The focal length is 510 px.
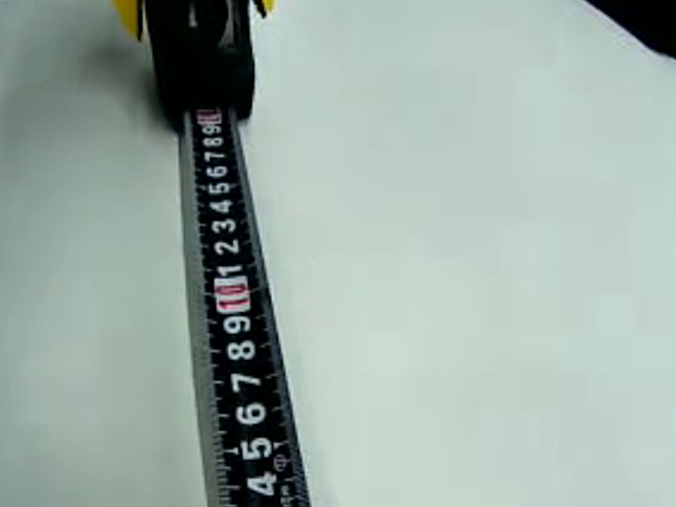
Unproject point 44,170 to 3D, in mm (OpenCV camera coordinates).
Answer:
(-134, -44, 206)

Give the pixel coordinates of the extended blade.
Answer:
[241,334]

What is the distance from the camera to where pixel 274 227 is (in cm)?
18.8

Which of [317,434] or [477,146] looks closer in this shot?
[317,434]

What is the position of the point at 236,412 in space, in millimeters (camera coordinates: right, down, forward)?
(-27, 43, 129)

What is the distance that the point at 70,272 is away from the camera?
170 millimetres

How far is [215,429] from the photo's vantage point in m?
0.125

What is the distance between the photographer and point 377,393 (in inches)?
5.88

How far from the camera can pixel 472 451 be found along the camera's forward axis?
140 millimetres

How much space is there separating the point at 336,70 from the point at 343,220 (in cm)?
11.4

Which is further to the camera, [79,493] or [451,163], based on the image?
[451,163]

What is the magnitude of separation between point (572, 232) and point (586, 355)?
60 millimetres

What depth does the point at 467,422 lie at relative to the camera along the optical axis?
146mm

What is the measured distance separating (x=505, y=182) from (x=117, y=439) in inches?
7.34

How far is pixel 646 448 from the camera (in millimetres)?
144

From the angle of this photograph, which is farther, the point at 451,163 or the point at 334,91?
the point at 334,91

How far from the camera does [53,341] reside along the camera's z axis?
151 mm

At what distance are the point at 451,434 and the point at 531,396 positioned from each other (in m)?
0.033
